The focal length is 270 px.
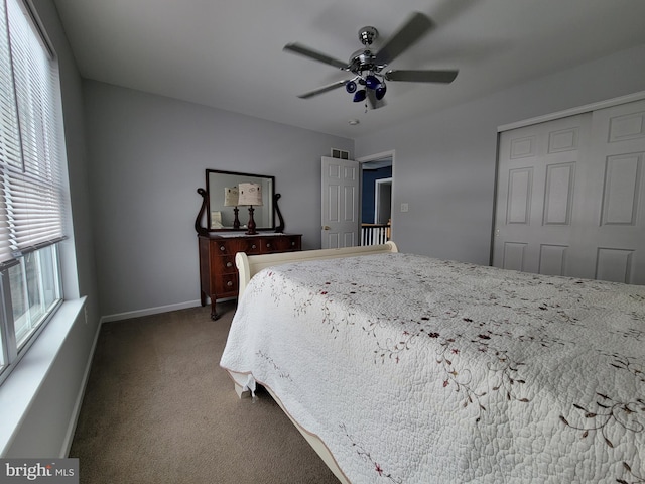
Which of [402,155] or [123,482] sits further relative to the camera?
[402,155]

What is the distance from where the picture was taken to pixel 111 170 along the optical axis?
271 centimetres

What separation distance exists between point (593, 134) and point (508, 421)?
3.00 meters

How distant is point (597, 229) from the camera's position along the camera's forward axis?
7.75 ft

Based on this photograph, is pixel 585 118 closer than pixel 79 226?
No

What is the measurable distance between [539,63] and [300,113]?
94.9 inches

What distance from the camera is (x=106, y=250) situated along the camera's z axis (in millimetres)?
2732

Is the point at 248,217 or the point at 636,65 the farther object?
the point at 248,217

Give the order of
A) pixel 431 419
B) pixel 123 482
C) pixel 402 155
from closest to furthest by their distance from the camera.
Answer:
pixel 431 419
pixel 123 482
pixel 402 155

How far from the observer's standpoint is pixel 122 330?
8.47 ft

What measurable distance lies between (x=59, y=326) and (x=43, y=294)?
269mm

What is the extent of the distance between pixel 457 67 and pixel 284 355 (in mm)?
2742

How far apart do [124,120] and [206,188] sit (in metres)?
0.99

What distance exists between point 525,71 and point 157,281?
14.0ft

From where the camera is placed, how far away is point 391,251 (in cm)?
246

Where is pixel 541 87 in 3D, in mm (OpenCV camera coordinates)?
(2112, -1490, 2564)

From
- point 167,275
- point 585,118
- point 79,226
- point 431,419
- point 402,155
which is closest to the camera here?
point 431,419

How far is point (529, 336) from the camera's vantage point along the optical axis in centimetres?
75

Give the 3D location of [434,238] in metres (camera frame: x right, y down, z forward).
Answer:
(1.49, -0.05, 3.52)

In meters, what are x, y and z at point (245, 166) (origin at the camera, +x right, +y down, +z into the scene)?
(-1.00, -0.98, 3.46)

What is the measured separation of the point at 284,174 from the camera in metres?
3.81

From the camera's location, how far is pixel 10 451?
0.70 m

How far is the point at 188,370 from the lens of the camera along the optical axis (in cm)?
192
